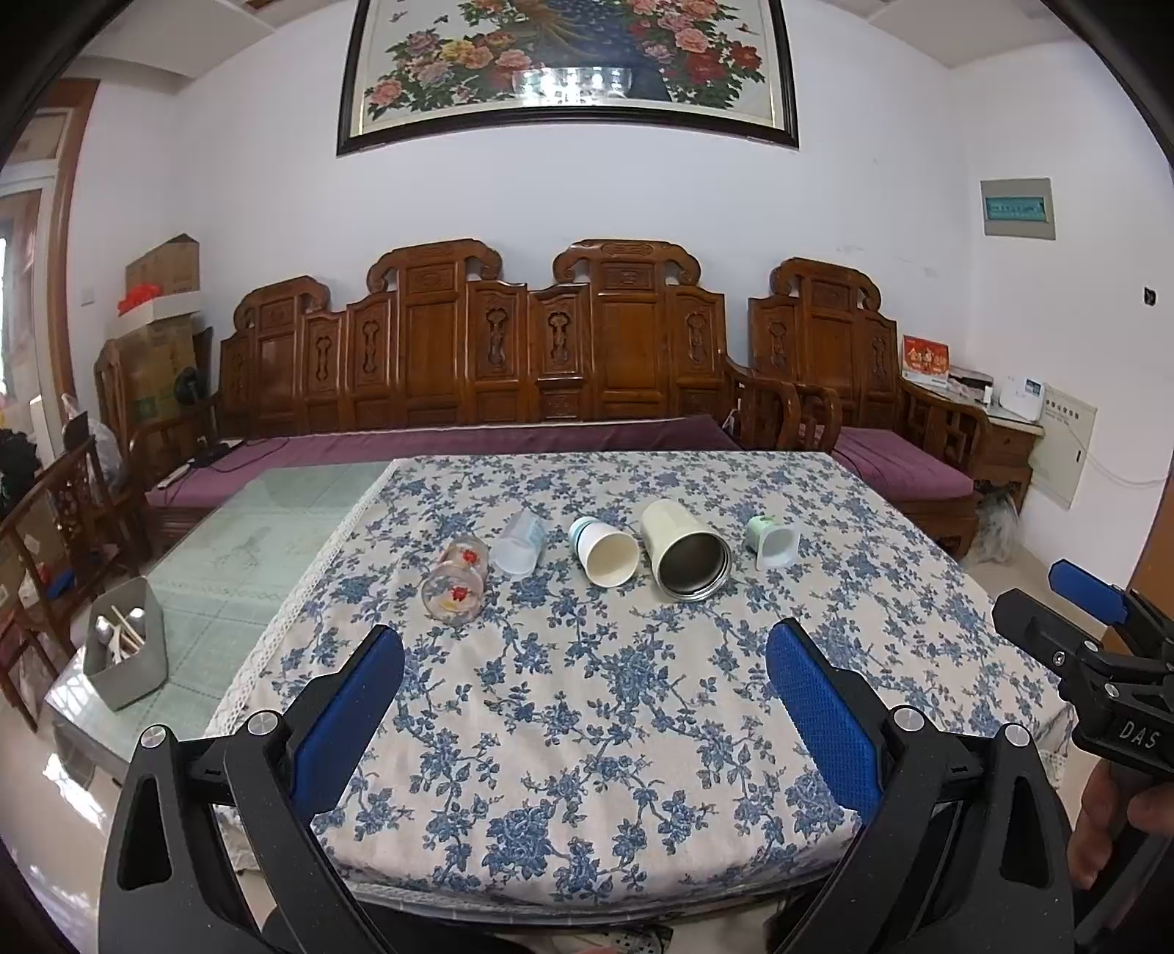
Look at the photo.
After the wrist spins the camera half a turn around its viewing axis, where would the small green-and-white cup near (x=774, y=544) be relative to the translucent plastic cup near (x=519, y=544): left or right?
Left.
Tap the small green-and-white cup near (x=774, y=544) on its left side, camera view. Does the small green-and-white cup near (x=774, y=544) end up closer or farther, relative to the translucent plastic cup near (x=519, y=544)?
Farther.
